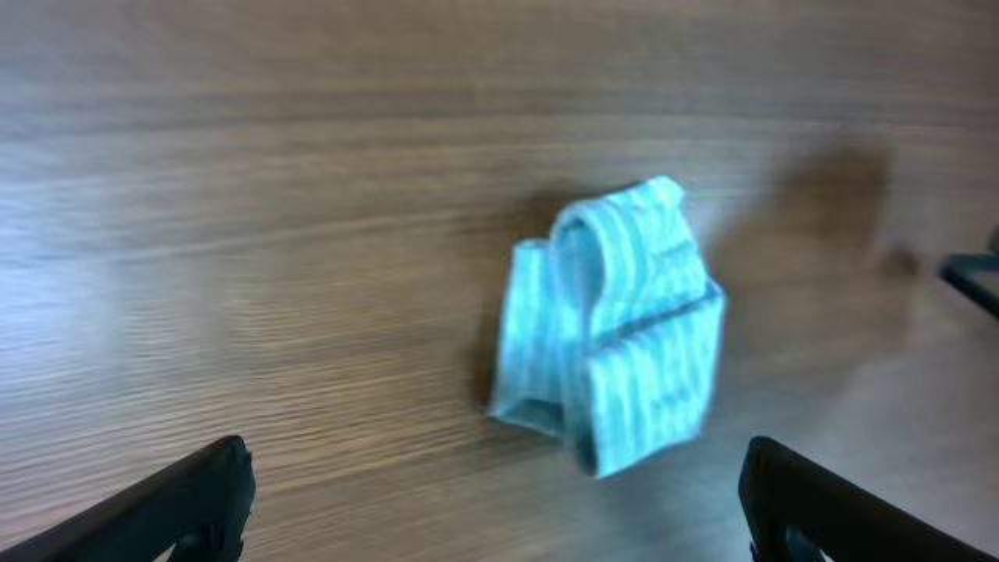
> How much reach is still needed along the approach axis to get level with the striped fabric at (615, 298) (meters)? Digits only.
0.120
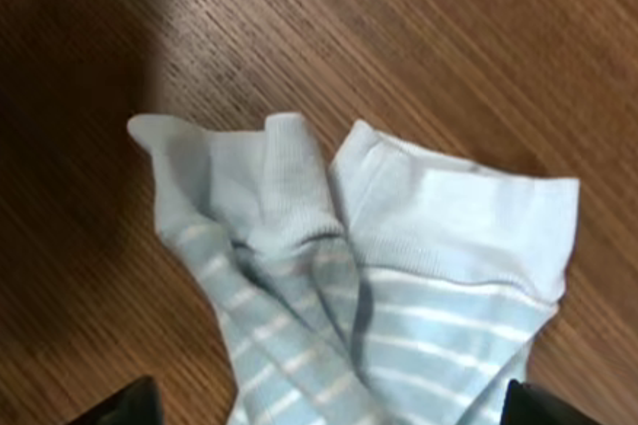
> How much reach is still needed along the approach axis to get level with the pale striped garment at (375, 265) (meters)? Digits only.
0.052
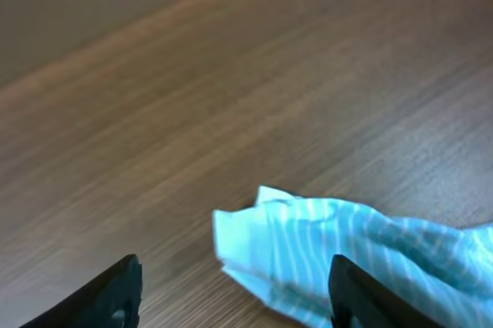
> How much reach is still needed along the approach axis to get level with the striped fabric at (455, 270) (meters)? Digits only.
0.062
